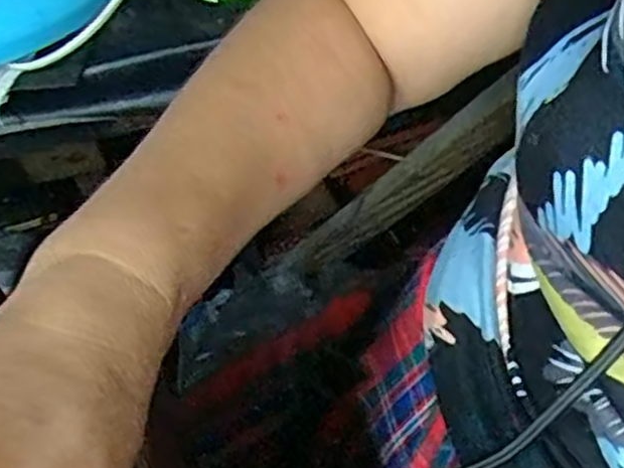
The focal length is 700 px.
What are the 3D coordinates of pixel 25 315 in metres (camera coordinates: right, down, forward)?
(-0.083, 0.024, 0.211)

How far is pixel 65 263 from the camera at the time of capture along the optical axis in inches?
8.95

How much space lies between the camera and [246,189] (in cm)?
27.0

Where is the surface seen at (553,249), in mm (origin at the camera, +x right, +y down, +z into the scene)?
(86, 5, 245)

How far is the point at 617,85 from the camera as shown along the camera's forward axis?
0.21 metres

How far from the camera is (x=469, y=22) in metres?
0.29

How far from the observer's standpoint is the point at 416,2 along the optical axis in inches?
11.86

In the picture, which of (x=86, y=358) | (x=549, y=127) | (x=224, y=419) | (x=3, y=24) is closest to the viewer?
(x=86, y=358)

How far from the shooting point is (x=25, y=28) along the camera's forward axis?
511 mm

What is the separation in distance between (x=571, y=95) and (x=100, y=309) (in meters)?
0.16

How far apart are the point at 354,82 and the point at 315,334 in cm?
19.9

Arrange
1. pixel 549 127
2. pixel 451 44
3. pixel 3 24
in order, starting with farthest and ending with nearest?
pixel 3 24
pixel 451 44
pixel 549 127

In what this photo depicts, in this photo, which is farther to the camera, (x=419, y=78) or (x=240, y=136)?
(x=419, y=78)

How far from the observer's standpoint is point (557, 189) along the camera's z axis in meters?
0.23

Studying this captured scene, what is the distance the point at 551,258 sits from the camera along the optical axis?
249 mm

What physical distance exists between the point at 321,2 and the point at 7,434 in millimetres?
227

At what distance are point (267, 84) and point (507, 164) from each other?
0.13 m

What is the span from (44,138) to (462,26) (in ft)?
1.25

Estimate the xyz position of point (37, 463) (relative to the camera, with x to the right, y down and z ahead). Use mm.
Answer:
(-66, 56, 176)

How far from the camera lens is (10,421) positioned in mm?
177

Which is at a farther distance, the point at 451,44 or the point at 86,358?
the point at 451,44

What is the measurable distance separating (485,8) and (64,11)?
13.87 inches

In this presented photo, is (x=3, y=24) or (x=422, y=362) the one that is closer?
(x=422, y=362)
